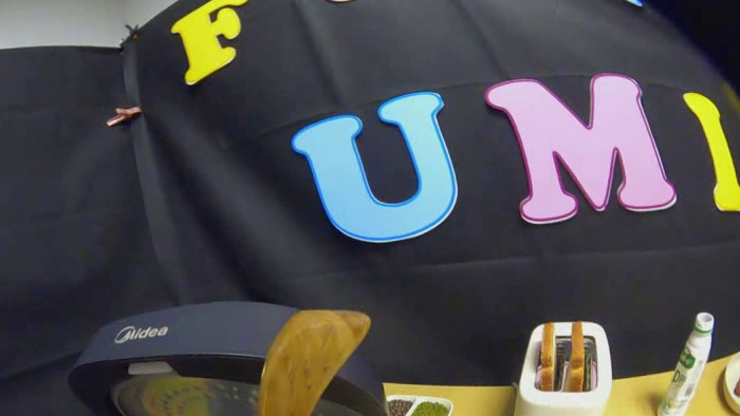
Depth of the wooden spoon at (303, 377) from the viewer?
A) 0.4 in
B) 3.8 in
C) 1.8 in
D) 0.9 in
B) 3.8 in
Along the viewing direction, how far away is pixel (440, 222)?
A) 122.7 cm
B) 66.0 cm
B) 66.0 cm
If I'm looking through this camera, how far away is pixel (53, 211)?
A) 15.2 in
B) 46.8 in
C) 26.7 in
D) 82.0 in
C) 26.7 in
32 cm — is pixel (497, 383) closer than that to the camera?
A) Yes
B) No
B) No
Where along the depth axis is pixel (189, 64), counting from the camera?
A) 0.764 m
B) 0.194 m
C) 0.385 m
A) 0.764 m
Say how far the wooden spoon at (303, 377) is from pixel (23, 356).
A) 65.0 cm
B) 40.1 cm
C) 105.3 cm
C) 105.3 cm
